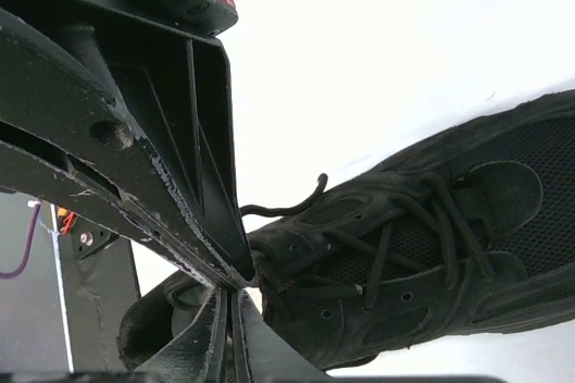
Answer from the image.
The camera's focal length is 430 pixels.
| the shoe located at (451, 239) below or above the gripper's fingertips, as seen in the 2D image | above |
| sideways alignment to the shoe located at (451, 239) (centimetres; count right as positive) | +8.3 |
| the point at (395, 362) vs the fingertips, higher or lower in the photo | lower |
